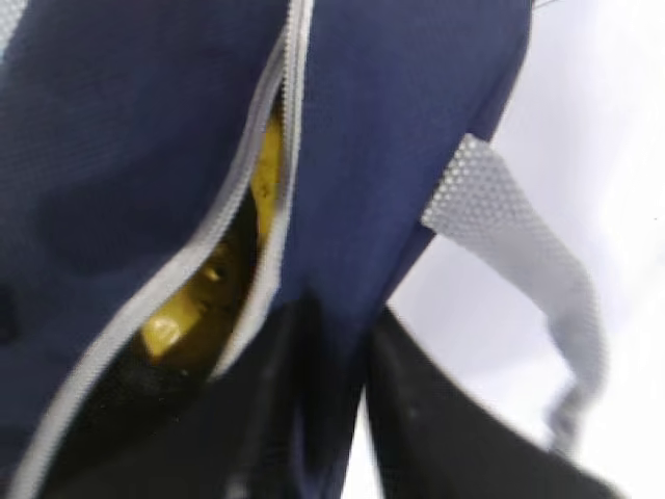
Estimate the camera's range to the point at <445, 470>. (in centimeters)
6.1 cm.
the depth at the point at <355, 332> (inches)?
4.2 in.
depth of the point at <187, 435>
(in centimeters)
7.0 cm.
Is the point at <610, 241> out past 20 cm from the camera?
Yes.
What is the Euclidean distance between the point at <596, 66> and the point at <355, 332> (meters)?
0.296 m.
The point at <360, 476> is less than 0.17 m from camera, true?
No.
